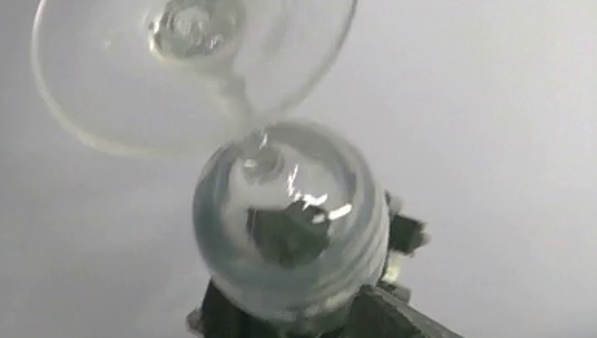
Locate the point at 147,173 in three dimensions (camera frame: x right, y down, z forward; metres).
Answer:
(-0.159, 0.005, 0.686)

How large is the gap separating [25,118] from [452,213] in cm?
45.3

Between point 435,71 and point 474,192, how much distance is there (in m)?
0.13

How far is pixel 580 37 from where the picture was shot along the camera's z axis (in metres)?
0.69

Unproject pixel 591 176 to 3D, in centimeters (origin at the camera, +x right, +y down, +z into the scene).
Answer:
(28.6, 1.0, 72.0)

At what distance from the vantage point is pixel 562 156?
714 millimetres

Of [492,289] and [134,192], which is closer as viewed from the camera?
[134,192]

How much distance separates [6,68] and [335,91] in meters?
0.34

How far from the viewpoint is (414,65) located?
27.02 inches

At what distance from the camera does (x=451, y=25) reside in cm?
68.2

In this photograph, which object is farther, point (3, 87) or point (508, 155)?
point (508, 155)

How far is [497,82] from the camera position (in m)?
0.69

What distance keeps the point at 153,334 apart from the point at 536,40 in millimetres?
491

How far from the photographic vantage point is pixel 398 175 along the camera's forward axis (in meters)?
0.70

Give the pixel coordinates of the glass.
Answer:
[273, 198]

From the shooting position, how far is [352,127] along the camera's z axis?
2.275 feet

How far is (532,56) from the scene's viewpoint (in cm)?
69.4

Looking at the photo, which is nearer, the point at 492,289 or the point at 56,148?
the point at 56,148
